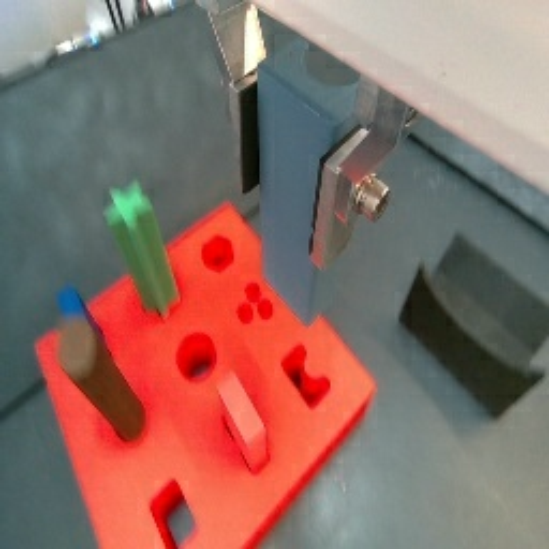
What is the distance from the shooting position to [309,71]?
0.397ft

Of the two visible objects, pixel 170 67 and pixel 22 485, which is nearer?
pixel 22 485

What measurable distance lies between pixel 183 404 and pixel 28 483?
0.538ft

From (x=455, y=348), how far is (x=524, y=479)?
102 mm

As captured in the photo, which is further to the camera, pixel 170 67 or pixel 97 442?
pixel 170 67

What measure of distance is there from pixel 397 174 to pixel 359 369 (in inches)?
11.32

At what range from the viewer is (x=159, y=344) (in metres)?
0.321

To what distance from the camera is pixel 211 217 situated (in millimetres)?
397

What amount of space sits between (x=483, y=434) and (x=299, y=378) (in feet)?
0.602

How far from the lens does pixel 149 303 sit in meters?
0.326

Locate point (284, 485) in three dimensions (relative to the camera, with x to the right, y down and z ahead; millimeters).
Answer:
(13, 122, 261)

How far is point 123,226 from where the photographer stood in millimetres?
261

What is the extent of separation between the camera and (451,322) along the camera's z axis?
324 millimetres

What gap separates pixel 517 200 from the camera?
0.449m

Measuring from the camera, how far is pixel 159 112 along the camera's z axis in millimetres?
397

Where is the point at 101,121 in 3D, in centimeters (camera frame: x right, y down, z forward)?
(-18.4, -12.9, 36.9)

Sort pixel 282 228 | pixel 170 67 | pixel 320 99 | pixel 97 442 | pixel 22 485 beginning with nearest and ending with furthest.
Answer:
pixel 320 99
pixel 282 228
pixel 97 442
pixel 22 485
pixel 170 67

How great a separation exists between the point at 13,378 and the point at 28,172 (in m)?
0.159

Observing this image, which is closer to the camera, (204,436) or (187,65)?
(204,436)

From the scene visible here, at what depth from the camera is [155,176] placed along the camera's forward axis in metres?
0.399

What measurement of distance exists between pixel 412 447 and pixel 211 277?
23.6 centimetres

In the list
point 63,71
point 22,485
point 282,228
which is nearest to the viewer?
point 282,228

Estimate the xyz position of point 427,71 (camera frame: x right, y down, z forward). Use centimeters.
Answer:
(3.3, -3.2, 6.8)
